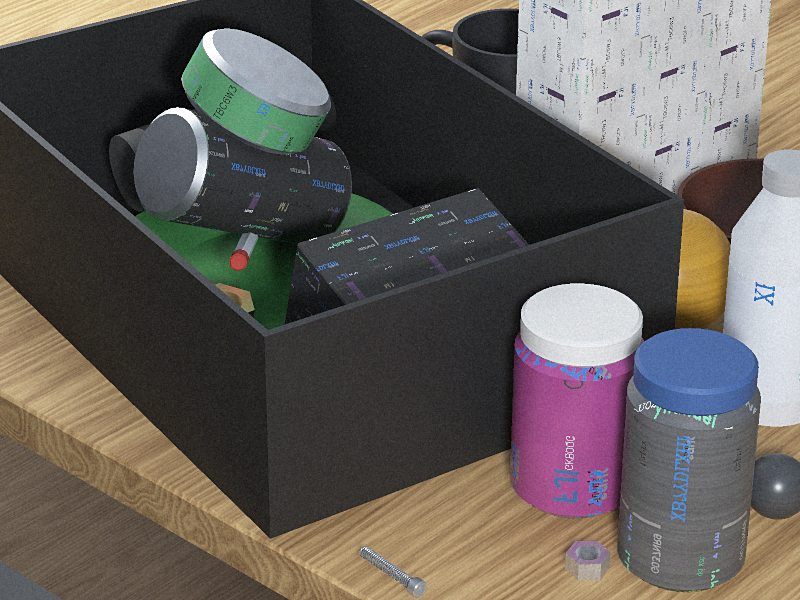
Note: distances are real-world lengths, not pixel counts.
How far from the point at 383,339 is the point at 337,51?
1.284 feet

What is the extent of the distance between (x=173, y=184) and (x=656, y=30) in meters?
0.309

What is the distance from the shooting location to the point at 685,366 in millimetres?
1112

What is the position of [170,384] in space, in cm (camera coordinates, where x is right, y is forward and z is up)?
(-12.2, 124.8, -4.5)

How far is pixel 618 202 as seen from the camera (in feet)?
4.270

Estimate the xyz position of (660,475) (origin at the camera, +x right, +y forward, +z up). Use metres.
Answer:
(0.124, 1.120, -0.084)

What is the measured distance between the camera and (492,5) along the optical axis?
178.2cm

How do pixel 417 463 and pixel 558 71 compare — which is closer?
pixel 417 463

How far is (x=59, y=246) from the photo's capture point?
4.360ft

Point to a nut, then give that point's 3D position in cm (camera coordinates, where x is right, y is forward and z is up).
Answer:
(587,560), at (9.3, 116.2, -12.9)

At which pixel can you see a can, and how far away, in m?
[256, 91], 1.338 m

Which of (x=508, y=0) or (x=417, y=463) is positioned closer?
(x=417, y=463)

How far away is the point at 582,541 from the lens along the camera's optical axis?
1176 millimetres

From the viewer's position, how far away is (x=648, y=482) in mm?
1127

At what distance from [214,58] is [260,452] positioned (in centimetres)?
27.7

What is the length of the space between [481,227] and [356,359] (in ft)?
0.555

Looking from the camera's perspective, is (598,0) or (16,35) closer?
(598,0)

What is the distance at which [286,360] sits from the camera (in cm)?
114.8

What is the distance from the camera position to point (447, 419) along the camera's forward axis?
4.030 feet
